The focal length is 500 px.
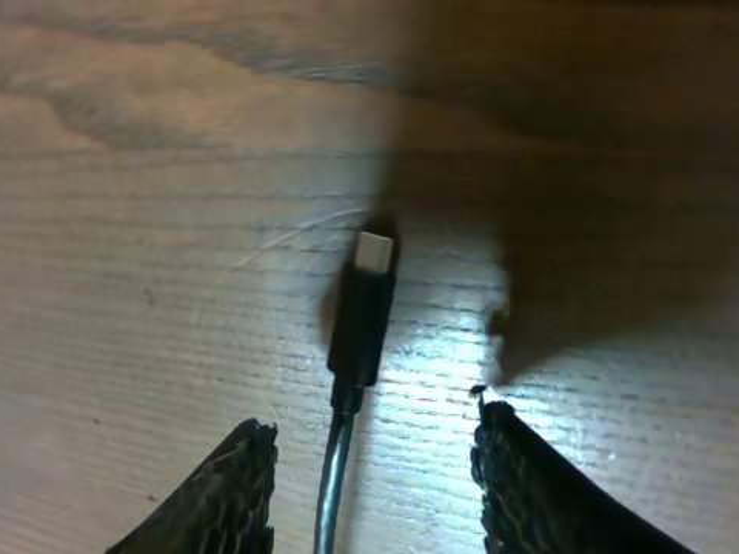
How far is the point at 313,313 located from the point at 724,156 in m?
0.079

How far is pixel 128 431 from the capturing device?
146 millimetres

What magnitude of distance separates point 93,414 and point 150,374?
0.102 ft

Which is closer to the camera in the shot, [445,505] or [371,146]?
[371,146]

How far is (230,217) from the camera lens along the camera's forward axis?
10.7 centimetres

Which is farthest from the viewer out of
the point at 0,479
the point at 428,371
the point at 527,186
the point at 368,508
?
the point at 0,479

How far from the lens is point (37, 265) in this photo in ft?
0.423

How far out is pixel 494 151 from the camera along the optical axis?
0.284ft

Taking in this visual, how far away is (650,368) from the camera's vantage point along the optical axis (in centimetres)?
9.4

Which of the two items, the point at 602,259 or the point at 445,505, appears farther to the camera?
the point at 445,505

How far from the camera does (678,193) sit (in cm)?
8.2

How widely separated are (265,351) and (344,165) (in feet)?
0.163

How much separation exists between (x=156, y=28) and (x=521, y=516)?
0.108 m

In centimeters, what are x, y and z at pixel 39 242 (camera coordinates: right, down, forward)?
(-8.5, -0.9, 12.6)

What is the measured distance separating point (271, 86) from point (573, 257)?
64 mm

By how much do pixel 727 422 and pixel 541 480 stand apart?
0.050 m

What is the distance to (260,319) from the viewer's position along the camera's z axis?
11.5 centimetres

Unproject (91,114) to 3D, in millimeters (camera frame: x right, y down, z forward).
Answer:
(-60, -35, 106)

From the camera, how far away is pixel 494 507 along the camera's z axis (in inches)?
3.58

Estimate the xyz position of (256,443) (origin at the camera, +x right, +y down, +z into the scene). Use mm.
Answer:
(-21, 31, 93)

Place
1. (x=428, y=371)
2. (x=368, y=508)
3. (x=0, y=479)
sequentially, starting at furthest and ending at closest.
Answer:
(x=0, y=479), (x=368, y=508), (x=428, y=371)

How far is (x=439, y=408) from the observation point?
0.364ft

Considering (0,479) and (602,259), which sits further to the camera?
(0,479)
